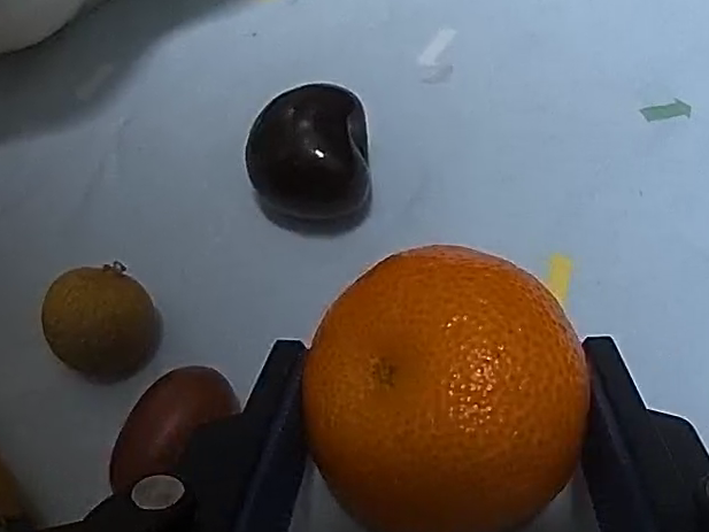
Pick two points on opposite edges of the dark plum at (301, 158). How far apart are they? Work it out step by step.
True span ~ 2.7 cm
Endpoints: (245, 163), (369, 154)
Span in the image = sqrt((369 - 245)**2 + (163 - 154)**2) = 124 px
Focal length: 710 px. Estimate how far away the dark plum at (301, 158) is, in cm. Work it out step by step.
Depth = focal length * true span / span in the image = 710 * 2.7 / 124 = 15.5 cm
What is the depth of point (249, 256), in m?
0.15
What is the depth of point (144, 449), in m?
0.11
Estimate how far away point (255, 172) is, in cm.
14.8
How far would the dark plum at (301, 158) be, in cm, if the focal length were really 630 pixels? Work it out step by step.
Depth = focal length * true span / span in the image = 630 * 2.7 / 124 = 13.7 cm
